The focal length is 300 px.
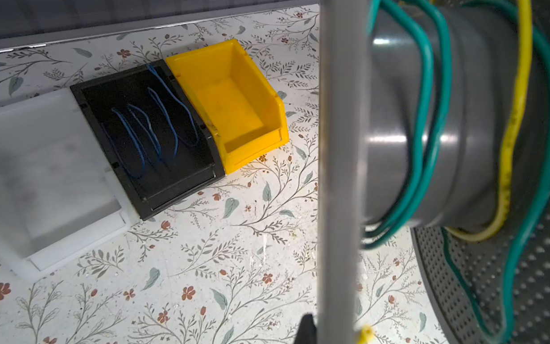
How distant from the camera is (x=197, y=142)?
1.537 ft

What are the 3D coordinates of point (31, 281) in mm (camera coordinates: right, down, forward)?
(-261, 111, 383)

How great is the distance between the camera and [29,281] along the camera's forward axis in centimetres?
38.1

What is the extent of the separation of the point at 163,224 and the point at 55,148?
17.9 centimetres

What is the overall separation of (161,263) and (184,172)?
125 millimetres

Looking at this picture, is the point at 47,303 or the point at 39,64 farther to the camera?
the point at 39,64

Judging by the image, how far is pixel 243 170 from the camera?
50.9cm

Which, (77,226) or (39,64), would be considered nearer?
(77,226)

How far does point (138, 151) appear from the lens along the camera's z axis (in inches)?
19.14

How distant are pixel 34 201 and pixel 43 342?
6.28 inches

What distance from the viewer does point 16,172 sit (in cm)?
45.2

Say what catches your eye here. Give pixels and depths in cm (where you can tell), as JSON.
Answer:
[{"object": "black bin", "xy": [154, 141], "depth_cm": 49.8}, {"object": "yellow bin", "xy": [228, 99], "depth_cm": 55.5}, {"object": "white bin", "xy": [33, 177], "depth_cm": 45.4}, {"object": "thin yellow cable", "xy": [514, 113]}]

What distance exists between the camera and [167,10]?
62.8 centimetres

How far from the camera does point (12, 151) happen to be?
450 millimetres

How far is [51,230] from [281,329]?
0.317 metres

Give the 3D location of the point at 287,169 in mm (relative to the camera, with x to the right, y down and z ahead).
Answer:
(26, -4, 523)

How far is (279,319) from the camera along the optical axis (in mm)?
430

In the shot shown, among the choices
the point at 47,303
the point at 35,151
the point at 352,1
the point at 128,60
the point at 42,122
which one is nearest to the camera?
the point at 352,1
